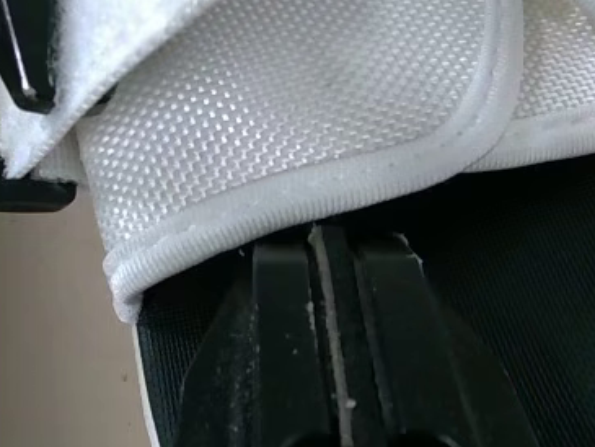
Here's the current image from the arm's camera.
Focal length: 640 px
Depth-wise, the spot at (49,271) exceeds the spot at (103,214) by 0.05 meters.
Depth-wise, the spot at (13,274) exceeds the spot at (121,23) by 0.07 meters.
Depth-wise, the spot at (36,407) exceeds the spot at (66,93) by 0.05 meters.
